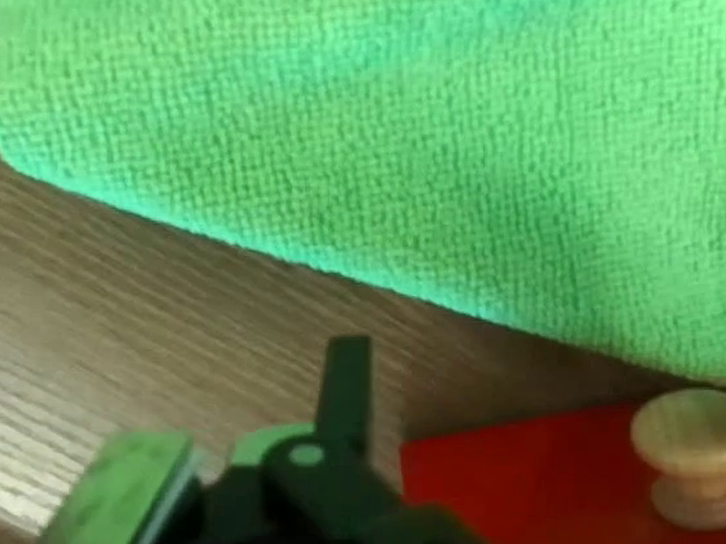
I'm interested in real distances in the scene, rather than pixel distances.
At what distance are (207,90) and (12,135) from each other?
39mm

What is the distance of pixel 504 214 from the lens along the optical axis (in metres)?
0.205

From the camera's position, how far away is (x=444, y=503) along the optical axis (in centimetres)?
12.0

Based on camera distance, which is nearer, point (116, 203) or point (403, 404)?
point (116, 203)

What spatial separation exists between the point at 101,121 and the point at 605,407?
0.131 meters

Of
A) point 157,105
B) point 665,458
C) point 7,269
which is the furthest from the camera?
point 7,269

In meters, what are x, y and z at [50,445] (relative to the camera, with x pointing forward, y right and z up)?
(0.238, -0.076, -0.043)

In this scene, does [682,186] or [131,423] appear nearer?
[682,186]

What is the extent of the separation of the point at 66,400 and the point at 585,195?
0.430ft

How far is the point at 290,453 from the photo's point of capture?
0.120 metres

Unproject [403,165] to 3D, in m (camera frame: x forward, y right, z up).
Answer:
(0.202, 0.009, 0.023)

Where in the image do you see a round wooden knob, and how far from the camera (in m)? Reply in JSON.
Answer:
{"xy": [699, 445], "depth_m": 0.146}

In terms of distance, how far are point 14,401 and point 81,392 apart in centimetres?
1.6

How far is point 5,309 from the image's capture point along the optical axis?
22.3 cm

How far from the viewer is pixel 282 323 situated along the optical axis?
225 mm

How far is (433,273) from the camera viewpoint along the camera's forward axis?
20.9cm

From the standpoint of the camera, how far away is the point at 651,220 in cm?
20.8

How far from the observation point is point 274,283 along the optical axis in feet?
0.725
